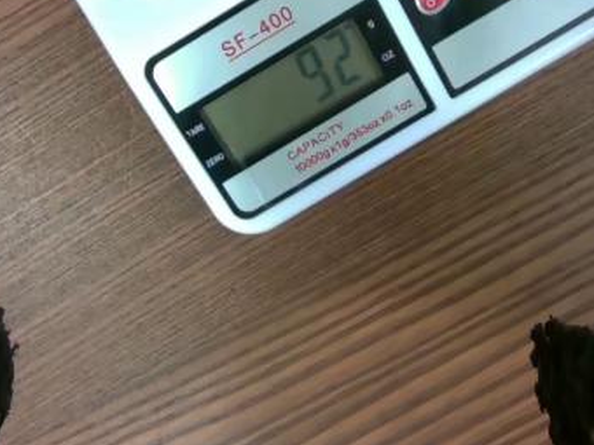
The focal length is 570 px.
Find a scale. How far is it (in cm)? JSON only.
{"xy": [315, 25], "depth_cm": 16.1}
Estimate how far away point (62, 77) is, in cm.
18.2
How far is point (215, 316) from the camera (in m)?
0.191
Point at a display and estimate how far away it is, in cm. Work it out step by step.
Pixel: (276, 103)
Opposite edges: (221, 139), (367, 46)
Size in pixels = sqrt((367 - 221)^2 + (139 - 46)^2) = 173 px
Real size ≈ 5.0 cm
Depth = focal length * real size / size in pixels = 570 * 5.0 / 173 = 16.5 cm
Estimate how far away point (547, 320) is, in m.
0.191
